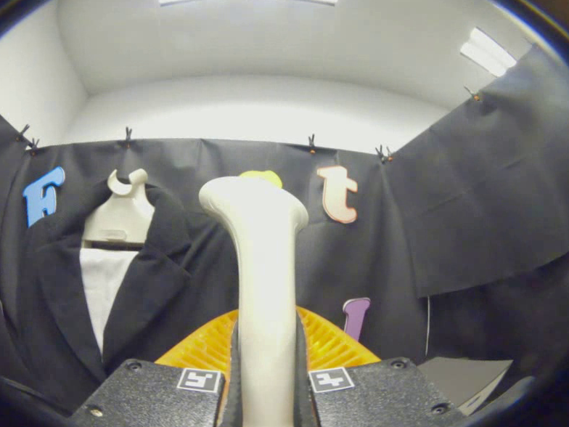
How far back from the lens is the black suit jacket near column 141, row 290? Round it.
8 inches
Give me the range from the camera to the spot at column 259, row 41. Round it.
51 inches
Which sits closer to the camera, the spot at column 244, row 95 or the spot at column 389, row 278, in this frame?
the spot at column 389, row 278
Check whether the distance from the camera to the spot at column 178, row 112 is below 22 inches.
no
Depth of the spot at column 336, row 97 from the viewer? Round it.
64 inches
Quick one: the spot at column 469, row 200 or the spot at column 93, row 240, which is farther out from the camera?
the spot at column 469, row 200
